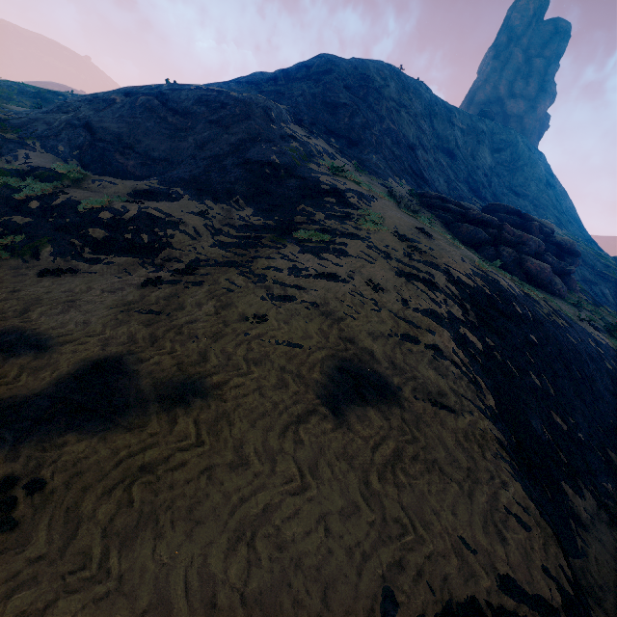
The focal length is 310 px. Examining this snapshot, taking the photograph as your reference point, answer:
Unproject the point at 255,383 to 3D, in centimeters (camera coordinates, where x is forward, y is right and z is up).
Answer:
(490, -83, -119)

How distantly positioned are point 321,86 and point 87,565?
36.3 m

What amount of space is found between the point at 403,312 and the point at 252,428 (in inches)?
199

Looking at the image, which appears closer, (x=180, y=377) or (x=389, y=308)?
(x=180, y=377)

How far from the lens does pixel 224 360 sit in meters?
5.29

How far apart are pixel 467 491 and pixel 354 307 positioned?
14.0 feet

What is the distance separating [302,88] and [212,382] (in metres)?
32.5

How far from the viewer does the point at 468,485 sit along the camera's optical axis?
4328mm

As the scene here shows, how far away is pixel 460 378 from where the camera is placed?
6.68 metres

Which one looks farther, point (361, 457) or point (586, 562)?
point (586, 562)

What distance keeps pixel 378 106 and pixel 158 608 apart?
121 feet

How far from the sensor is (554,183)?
199 ft

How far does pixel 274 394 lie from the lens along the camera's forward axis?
15.6 ft

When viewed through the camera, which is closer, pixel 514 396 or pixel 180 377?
pixel 180 377

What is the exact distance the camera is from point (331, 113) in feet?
92.6

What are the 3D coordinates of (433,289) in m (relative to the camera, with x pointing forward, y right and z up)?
(9.41, 3.81, 0.57)

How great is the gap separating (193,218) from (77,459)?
9879 mm

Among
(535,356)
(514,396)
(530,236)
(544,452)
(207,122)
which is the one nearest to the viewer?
(544,452)

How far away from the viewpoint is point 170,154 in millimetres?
18703

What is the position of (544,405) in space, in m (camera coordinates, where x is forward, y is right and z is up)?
(8.50, 6.49, -2.67)

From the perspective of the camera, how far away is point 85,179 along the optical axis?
1409cm

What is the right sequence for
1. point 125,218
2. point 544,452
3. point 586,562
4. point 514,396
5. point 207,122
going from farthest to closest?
point 207,122 → point 125,218 → point 514,396 → point 544,452 → point 586,562

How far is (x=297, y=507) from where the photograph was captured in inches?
135
